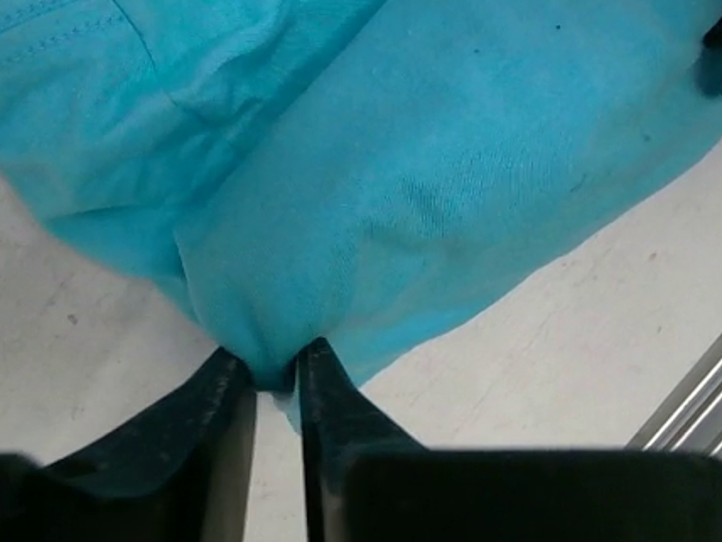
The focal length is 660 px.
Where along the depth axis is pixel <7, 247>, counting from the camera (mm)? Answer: Close to 171 mm.
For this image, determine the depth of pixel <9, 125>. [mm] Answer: It's roughly 146 mm from the lens.
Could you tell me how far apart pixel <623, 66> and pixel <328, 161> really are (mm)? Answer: It comes to 68 mm.
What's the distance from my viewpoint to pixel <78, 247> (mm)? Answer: Depth: 174 mm.
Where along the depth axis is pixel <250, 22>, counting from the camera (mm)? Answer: Pixel <250, 22> sits about 152 mm away.
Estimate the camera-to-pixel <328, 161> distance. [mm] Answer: Around 140 mm.
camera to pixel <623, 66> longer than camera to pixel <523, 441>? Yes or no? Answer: No.
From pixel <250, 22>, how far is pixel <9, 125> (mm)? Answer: 61 mm or so.
